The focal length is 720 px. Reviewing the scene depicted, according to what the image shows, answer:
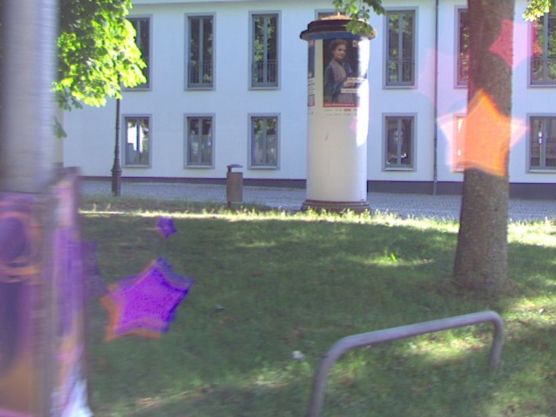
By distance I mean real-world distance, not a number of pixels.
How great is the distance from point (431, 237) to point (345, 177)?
5996 mm

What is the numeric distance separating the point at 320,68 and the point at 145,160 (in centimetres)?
1355

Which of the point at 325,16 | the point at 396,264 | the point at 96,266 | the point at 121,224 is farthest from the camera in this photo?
the point at 325,16

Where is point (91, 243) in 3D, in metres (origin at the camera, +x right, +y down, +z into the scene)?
(-1.90, 0.34, 7.34)

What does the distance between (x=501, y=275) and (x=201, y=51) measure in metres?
27.0

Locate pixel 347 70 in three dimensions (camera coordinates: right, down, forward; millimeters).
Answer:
(1481, -2860, 15478)

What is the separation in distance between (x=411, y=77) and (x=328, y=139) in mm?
11251

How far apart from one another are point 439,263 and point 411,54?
1902 cm

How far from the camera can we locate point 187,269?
21.6 feet

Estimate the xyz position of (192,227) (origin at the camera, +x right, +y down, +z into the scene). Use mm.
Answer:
(-1098, 228, 9154)

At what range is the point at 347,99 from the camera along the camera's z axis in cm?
1551

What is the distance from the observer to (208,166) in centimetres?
2714

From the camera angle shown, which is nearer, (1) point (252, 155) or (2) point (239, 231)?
(2) point (239, 231)

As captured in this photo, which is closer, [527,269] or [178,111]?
[527,269]

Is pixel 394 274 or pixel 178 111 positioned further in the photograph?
pixel 178 111

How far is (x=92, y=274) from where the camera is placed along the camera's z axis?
6.01 m

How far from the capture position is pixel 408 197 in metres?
22.6

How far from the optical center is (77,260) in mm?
6498

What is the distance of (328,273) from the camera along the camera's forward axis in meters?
6.92

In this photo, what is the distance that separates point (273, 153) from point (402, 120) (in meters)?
4.85

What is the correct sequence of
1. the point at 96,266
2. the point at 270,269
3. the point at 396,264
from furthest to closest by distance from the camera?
the point at 396,264, the point at 270,269, the point at 96,266

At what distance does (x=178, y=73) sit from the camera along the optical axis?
27.1 meters

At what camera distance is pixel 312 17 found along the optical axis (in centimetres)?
1570
